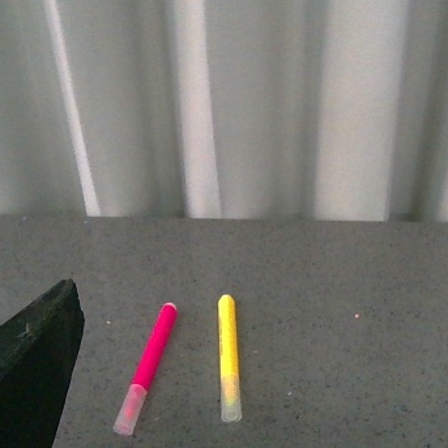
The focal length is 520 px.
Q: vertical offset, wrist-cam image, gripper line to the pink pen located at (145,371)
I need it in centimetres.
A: 28.8 cm down
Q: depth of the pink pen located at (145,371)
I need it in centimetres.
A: 43.7 cm
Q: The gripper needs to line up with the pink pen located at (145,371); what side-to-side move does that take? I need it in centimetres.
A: 9.1 cm to the left
